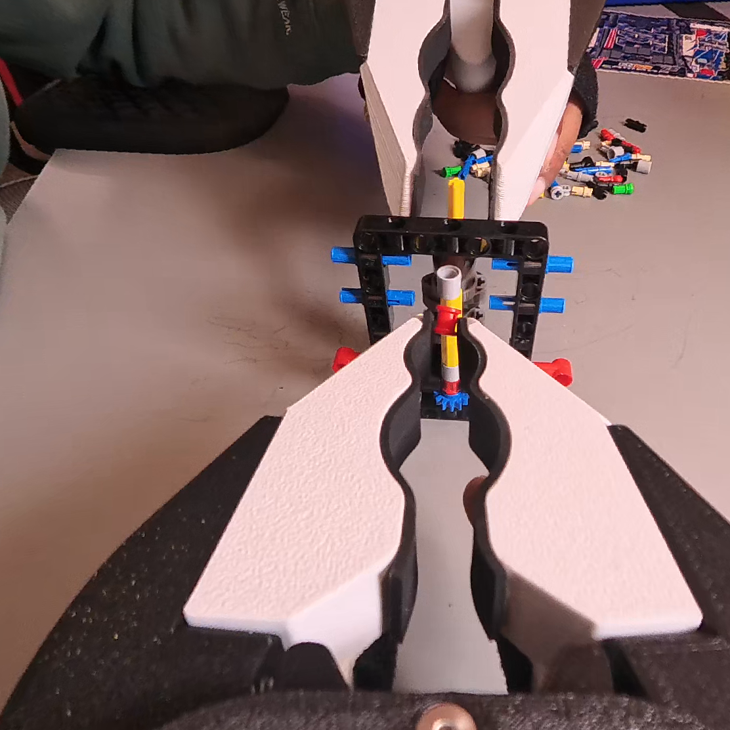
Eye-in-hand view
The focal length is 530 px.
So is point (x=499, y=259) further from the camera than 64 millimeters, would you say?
Yes

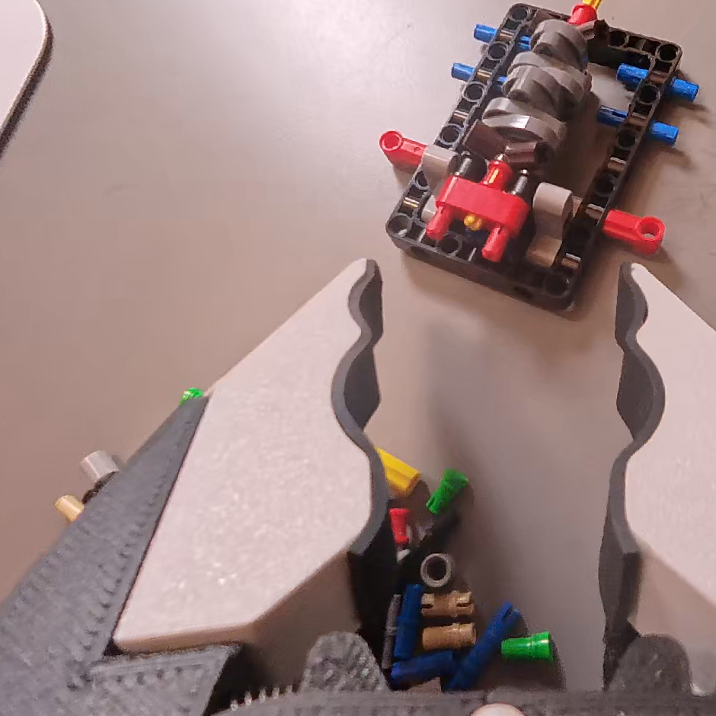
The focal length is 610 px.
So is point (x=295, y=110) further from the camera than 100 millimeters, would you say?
Yes

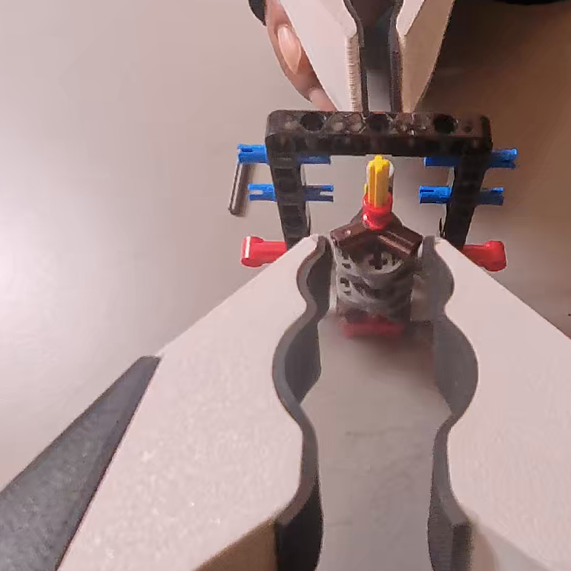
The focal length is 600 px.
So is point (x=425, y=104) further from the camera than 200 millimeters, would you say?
Yes

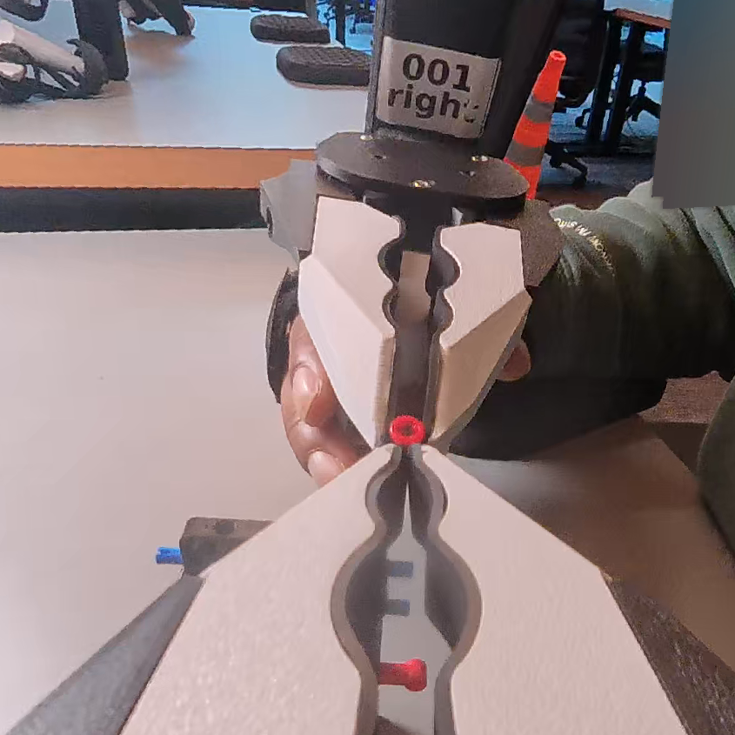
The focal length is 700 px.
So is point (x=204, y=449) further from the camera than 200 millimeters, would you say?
Yes

